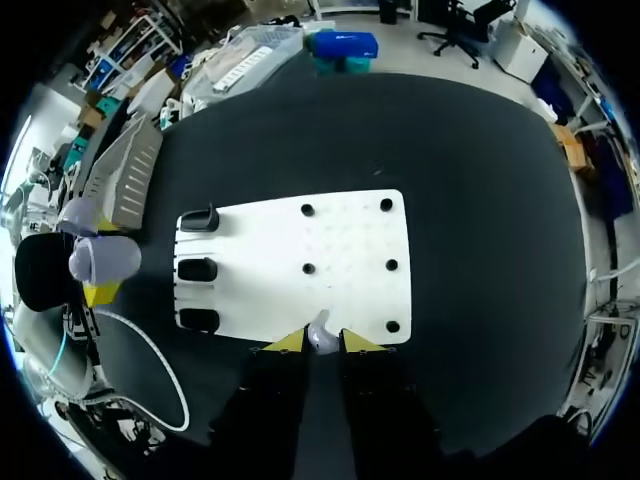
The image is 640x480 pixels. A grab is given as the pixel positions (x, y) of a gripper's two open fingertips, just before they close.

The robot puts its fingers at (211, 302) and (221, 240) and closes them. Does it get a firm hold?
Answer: Yes

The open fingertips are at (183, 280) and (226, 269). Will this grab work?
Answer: Yes

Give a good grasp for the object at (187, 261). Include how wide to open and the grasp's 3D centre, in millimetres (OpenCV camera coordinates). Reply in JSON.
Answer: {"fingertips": [[202, 251], [203, 290]], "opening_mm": 48, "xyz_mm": [-148, 24, 224]}

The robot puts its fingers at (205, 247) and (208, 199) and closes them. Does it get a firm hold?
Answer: Yes

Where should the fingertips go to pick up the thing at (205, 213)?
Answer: [[204, 241], [208, 204]]

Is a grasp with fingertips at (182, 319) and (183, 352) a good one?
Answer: No

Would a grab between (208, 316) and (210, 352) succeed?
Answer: No

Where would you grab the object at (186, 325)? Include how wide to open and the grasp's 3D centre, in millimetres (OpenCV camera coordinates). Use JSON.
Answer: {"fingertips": [[203, 298], [204, 336]], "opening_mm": 48, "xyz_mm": [-147, 81, 218]}

